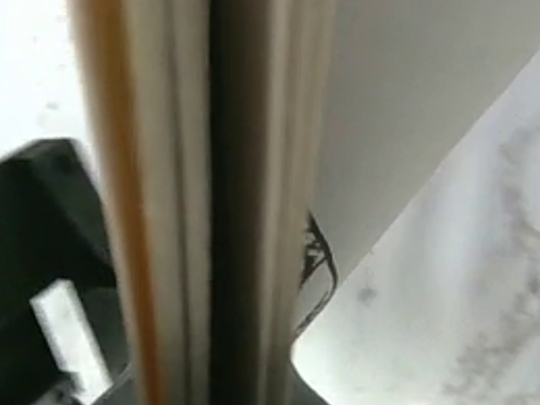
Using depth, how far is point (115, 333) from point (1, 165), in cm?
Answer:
6.9 cm
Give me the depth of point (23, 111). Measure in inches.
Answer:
23.3 in
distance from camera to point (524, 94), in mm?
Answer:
273 mm
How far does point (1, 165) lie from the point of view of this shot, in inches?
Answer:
10.6 in
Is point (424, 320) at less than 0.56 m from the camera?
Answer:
yes
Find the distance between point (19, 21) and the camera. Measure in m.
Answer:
0.595 m
